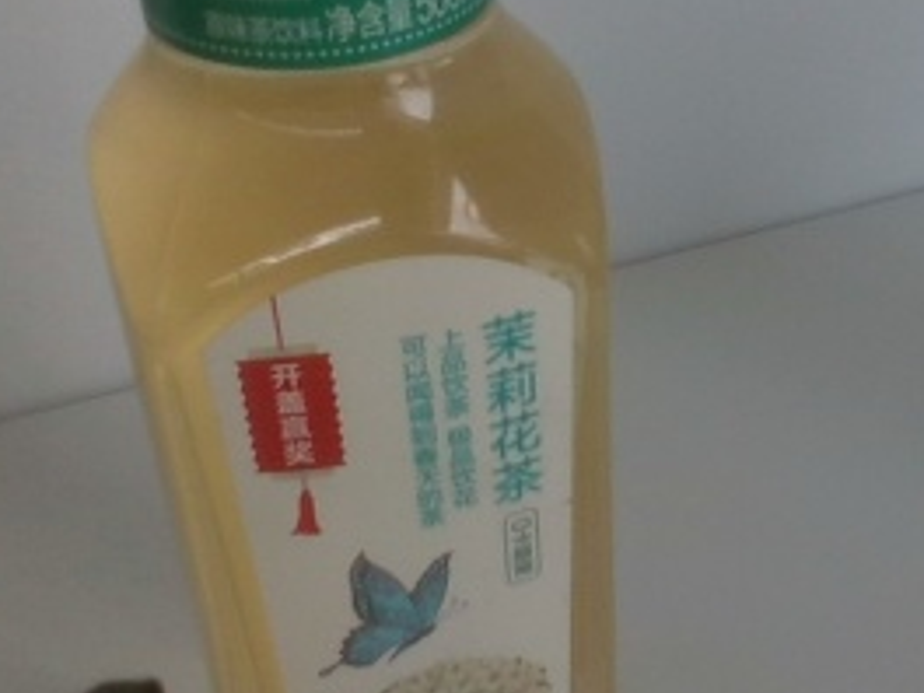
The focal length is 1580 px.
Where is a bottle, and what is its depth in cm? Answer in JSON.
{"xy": [348, 162], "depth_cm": 17.3}
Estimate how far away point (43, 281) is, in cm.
34.6
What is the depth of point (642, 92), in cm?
37.6
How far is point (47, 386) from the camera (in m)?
0.363
